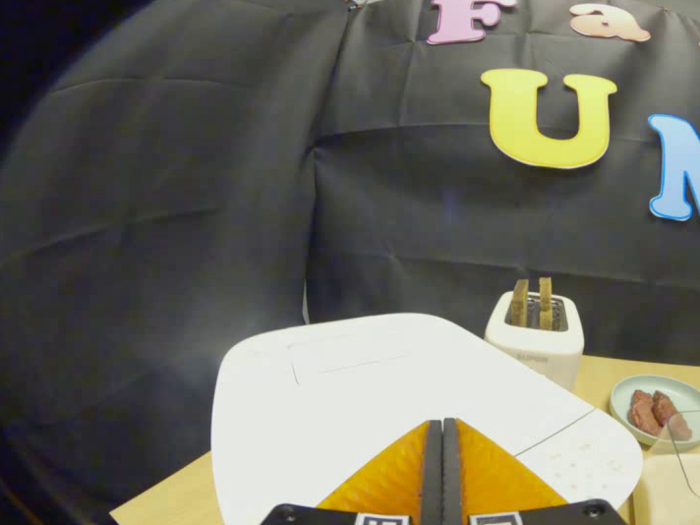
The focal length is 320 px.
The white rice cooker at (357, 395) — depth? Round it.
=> About 21cm from the camera.
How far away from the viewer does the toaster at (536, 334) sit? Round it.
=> Depth: 30cm.
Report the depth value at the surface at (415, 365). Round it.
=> I'd estimate 25cm.
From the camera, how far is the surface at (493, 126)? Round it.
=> 67cm from the camera.
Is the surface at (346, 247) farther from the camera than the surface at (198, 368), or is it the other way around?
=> It's the surface at (346, 247).
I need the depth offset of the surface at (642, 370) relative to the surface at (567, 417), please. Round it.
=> Approximately 25cm.
